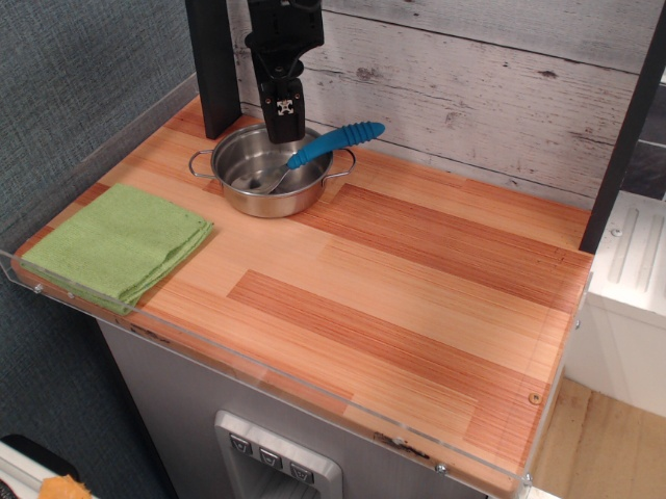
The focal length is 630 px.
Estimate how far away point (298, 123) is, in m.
0.449
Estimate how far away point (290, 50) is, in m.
0.424
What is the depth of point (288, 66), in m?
0.408
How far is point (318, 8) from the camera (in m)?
0.415
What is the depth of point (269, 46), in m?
0.426
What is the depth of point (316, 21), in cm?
42.0
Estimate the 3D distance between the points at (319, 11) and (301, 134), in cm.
8.3
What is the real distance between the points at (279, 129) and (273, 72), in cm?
5.4
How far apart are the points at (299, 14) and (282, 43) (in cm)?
2.2
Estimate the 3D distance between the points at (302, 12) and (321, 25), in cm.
1.6
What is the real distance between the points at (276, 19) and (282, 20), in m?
0.004
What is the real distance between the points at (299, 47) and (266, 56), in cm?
2.3
